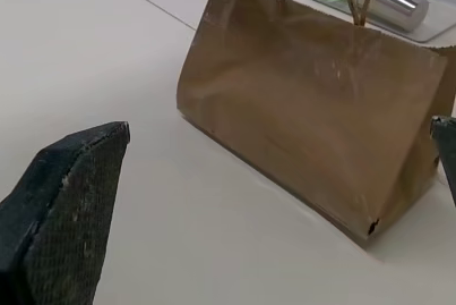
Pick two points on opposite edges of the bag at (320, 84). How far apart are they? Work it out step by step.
Physical size ~ 12.4 cm
Opposite edges: (286, 188), (342, 20)
Size in pixels = sqrt((342 - 286)**2 + (188 - 20)**2) = 177 px
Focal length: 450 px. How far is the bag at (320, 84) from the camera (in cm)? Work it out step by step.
Distance from the camera = focal length * physical size / size in pixels = 450 * 12.4 / 177 = 31.5 cm
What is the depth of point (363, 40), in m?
0.277
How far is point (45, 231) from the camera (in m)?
0.063
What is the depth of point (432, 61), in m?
0.252
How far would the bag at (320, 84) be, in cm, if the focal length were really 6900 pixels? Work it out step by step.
Distance from the camera = focal length * physical size / size in pixels = 6900 * 12.4 / 177 = 483.4 cm
